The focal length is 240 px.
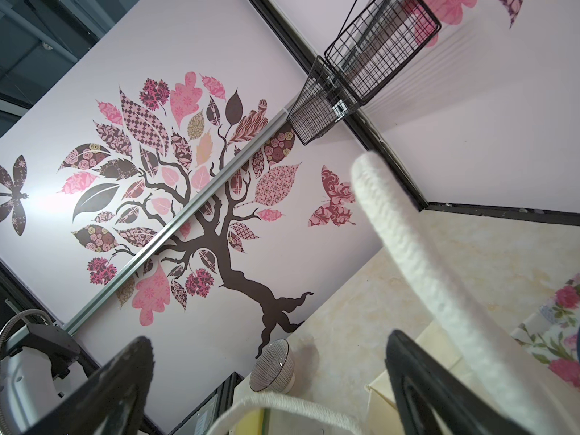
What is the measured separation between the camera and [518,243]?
421 millimetres

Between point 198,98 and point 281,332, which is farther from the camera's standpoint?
point 281,332

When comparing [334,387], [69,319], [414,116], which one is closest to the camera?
[334,387]

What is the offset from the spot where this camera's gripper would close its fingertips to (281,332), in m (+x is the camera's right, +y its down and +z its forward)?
(-0.022, 0.283, 0.665)

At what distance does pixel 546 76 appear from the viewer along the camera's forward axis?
0.34m

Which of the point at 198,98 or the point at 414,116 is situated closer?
the point at 414,116

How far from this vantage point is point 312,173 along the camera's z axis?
72.8 cm

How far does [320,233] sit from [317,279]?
13.4 cm

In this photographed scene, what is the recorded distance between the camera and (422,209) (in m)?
0.74

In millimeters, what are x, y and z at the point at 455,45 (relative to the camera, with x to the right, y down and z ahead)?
(255, -249, 392)

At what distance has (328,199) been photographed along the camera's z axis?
29.20 inches

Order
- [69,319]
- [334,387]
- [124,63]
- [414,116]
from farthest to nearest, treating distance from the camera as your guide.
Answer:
[69,319] → [124,63] → [414,116] → [334,387]

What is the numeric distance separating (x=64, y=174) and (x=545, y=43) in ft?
3.32

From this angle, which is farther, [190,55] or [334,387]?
[190,55]

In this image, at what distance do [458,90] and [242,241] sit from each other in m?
0.58

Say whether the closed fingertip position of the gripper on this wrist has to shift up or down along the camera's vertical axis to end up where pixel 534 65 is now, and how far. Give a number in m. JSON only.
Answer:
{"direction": "up", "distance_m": 0.231}

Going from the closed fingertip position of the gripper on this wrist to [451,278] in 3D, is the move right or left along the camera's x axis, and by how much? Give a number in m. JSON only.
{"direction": "right", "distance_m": 0.057}

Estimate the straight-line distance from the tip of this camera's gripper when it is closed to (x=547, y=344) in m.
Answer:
0.37

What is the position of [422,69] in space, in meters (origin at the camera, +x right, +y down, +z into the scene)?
(0.243, -0.256, 0.465)

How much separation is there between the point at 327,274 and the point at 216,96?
1.928 feet

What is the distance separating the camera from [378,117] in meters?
0.67

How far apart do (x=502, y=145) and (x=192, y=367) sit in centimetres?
90.6

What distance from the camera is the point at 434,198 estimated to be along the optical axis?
706 millimetres

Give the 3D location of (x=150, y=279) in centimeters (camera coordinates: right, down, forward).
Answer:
(-41.8, 17.1, 69.9)

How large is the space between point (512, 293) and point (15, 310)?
3.833 feet

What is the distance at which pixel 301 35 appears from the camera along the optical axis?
657 millimetres

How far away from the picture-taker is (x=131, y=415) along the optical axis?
0.260ft
